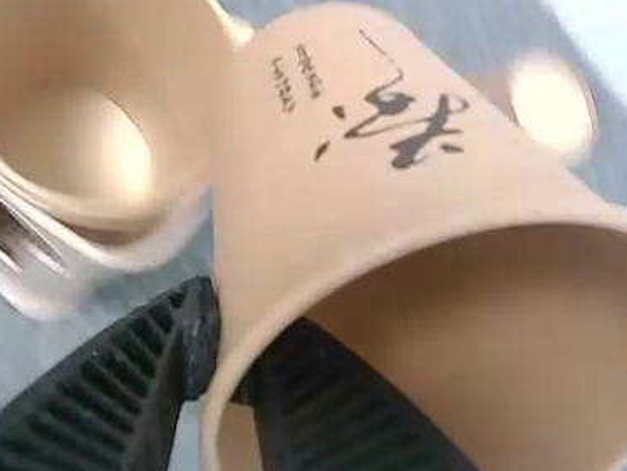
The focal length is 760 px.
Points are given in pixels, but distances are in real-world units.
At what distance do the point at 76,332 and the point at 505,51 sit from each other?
1.066ft

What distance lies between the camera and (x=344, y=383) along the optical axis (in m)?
0.107

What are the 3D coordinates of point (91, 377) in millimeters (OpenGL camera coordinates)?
(-30, -19, -104)

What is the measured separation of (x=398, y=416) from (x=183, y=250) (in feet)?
0.902

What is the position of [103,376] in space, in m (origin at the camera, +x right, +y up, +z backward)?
(-0.029, -0.019, -0.104)

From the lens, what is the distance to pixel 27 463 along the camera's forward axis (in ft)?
0.293

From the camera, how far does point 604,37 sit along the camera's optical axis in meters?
0.521

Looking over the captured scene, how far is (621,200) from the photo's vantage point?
520mm

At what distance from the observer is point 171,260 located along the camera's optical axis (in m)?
0.361

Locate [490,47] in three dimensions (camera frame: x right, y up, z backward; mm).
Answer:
(113, 121, -492)

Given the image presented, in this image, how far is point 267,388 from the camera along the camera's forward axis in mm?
107

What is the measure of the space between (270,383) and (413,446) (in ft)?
0.073

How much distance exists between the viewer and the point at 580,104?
39.2 cm

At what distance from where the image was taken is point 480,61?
48.5 centimetres

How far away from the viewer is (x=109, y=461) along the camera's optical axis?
0.092 meters
